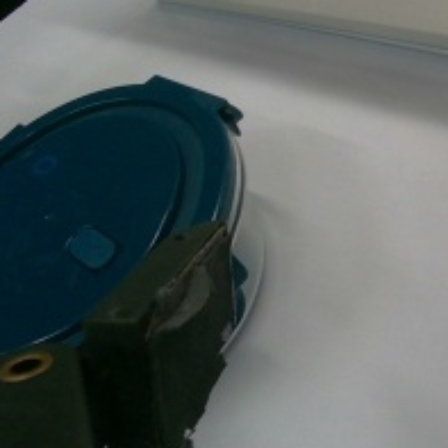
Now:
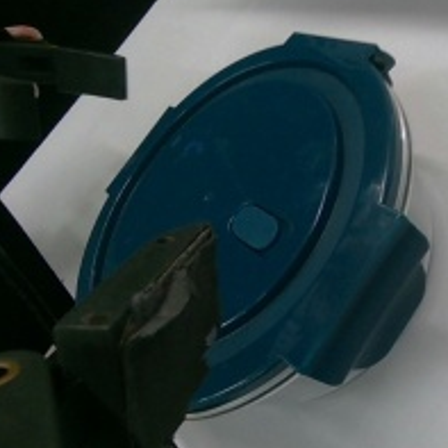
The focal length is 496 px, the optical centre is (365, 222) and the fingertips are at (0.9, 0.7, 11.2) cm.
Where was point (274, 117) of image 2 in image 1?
[121, 149]
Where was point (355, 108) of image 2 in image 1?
[200, 151]
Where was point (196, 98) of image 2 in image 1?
[49, 121]
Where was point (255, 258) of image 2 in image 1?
[89, 276]
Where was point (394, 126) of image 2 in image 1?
[231, 172]
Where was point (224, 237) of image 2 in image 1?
[61, 255]
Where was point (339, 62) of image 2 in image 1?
[192, 109]
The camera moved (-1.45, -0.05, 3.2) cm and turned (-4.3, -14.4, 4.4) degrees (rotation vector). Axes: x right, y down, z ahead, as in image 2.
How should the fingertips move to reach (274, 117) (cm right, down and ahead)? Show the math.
Same point in image 1: (121, 149)
Lens distortion: small
Corrected for the turn = (121, 149) rotated by (4.3, 14.4, -4.4) degrees = (254, 131)
Parallax in x = 254 - 274 = -20 px
Pixels from centre = 254 - 365 = -111 px
Depth = (focal length × move right - pixels from centre × move ahead) / parallax = (496 × (-1.45) - (-111) × 3.2) / (-20) = (-719.2 - (-355.2)) / (-20) = -364 / (-20) = 18.2 cm
Right of the camera = (x - centre x) × depth / focal length = (274 - 365) × 18.2 / 496 = -3.3 cm
Down from the camera = (y - centre y) × depth / focal length = (117 - 222) × 18.2 / 496 = -3.9 cm
Offset = (right, down, depth) - fingertips = (-3.3, -3.9, 18.2) - (0.9, 0.7, 11.2) = (-4.2, -4.6, 7.0) cm
Would closing now pinch that exact spot? no
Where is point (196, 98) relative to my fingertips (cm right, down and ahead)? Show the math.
Same point in image 1: (49, 121)
Lens distortion: small
Corrected for the turn = (49, 121) rotated by (4.3, 14.4, -4.4) degrees = (192, 113)
Parallax in y = 113 - 98 = 15 px
Pixels from centre = 113 - 222 = -109 px
Depth = (focal length × move down - pixels from centre × move ahead) / parallax = (496 × (-0.05) - (-109) × 3.2) / 15 = (-24.8 - (-348.8)) / 15 = 324 / 15 = 21.6 cm
Right of the camera = (x - centre x) × depth / focal length = (196 - 365) × 21.6 / 496 = -7.4 cm
Down from the camera = (y - centre y) × depth / focal length = (98 - 222) × 21.6 / 496 = -5.4 cm
Offset = (right, down, depth) - fingertips = (-7.4, -5.4, 21.6) - (0.9, 0.7, 11.2) = (-8.3, -6.1, 10.4) cm
Would closing now pinch that exact spot? no
